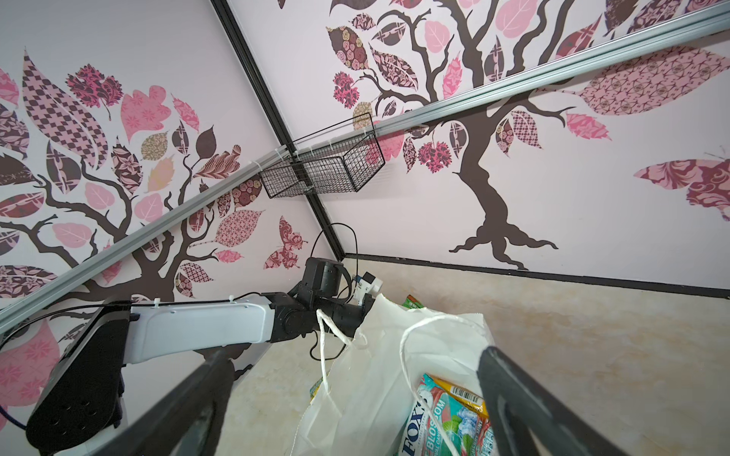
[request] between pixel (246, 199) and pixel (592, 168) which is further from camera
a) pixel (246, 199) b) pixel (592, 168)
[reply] a
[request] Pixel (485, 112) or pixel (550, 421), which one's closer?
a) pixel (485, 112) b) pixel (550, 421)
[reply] b
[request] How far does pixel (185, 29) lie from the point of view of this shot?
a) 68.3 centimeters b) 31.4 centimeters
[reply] a
